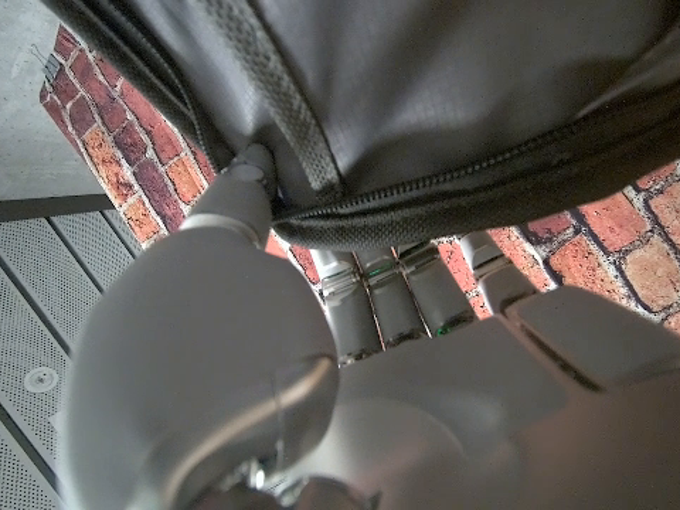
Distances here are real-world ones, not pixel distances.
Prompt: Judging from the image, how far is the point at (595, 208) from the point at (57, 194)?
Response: about 69.5 inches

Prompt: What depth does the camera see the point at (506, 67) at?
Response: about 2.9 inches

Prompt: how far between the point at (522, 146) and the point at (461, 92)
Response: about 0.8 inches

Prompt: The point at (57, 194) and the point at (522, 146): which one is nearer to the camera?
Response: the point at (522, 146)

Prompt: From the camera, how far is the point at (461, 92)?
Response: about 3.1 inches

